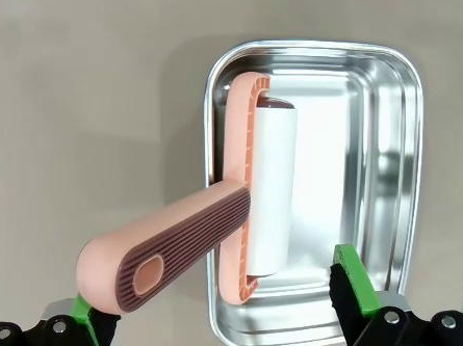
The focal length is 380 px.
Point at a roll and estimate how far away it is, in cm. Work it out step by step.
Position in the image: (269, 219)
Edge pixels: (267, 274), (276, 99)
Size in pixels = sqrt((276 - 267)**2 + (274 - 99)**2) = 175 px
Real size ~ 10.2 cm
Distance = focal length * real size / size in pixels = 380 * 10.2 / 175 = 22.1 cm
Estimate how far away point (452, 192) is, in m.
0.270
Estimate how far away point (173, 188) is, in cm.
25.1
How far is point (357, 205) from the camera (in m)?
0.262
